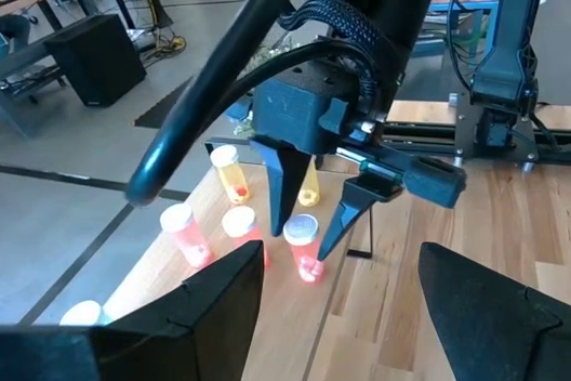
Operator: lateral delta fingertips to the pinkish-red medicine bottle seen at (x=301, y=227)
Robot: 2.3 cm left
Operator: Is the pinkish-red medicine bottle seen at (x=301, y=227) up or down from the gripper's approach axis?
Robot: Down
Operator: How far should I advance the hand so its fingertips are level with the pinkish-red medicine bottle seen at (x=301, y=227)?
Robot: About 16.1 cm
